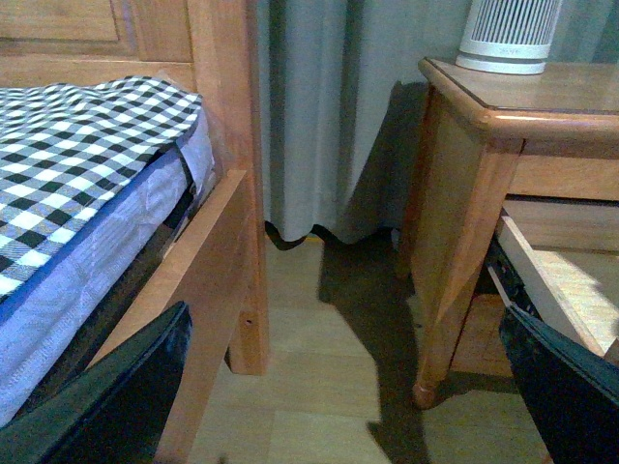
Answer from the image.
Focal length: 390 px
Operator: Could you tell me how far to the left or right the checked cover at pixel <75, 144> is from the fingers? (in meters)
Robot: 0.173 m to the left
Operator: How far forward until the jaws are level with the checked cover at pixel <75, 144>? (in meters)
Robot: roughly 0.189 m
